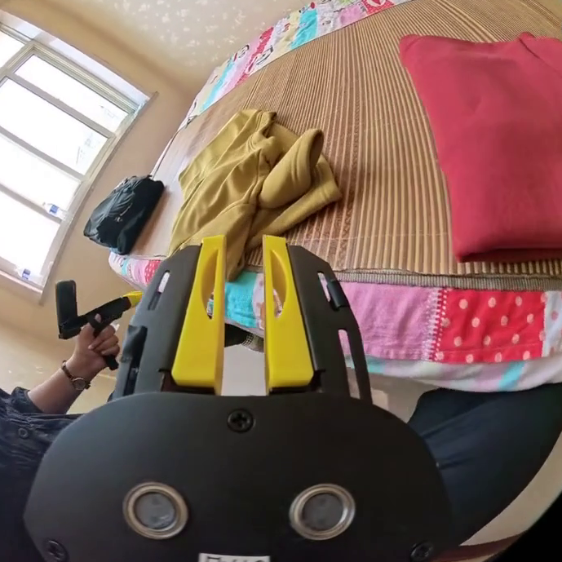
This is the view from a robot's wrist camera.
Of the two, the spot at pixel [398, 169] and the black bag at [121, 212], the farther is the black bag at [121, 212].
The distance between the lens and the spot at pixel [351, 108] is fifteen inches.
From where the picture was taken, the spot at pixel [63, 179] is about forty-six inches away.
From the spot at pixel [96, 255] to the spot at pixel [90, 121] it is fifty inches.
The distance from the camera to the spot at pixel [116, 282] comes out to sixty inches.
